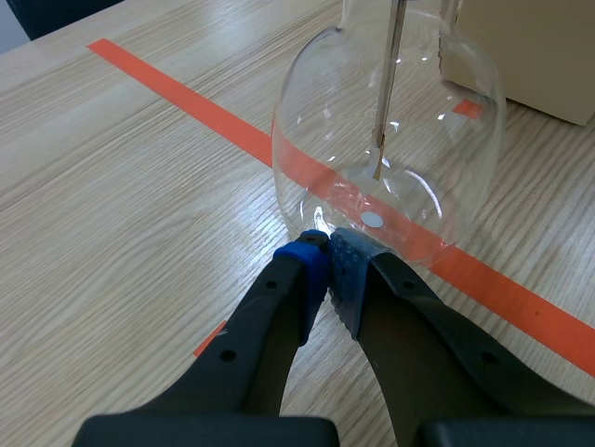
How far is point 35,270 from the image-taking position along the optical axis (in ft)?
0.635

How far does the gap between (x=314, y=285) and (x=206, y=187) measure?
129 millimetres

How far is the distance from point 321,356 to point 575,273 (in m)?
0.124

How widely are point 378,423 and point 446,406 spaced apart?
79mm

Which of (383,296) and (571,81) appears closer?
(383,296)

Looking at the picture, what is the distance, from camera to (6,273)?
0.194 metres

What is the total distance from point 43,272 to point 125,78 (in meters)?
0.183

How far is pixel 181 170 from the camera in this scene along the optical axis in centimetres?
23.0

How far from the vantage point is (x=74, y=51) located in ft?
1.107

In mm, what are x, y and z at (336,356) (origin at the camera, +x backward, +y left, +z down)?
(-155, -15, 53)

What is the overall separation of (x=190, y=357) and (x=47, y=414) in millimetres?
61

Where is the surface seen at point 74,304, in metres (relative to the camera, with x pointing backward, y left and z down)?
(-0.180, 0.112, 0.037)

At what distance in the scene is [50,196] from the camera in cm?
22.6

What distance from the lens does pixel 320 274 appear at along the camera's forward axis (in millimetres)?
117

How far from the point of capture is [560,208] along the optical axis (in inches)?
7.46

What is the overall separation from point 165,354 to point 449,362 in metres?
0.132

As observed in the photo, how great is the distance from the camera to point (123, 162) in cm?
23.9

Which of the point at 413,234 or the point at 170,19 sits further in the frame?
the point at 170,19

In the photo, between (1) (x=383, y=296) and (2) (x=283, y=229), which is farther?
(2) (x=283, y=229)

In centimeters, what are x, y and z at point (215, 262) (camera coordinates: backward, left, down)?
(-18.8, 4.4, 1.6)

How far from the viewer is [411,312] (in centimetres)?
8.1

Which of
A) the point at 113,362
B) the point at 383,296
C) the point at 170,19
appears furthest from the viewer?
the point at 170,19

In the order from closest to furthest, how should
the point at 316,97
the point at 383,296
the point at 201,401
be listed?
the point at 201,401
the point at 383,296
the point at 316,97
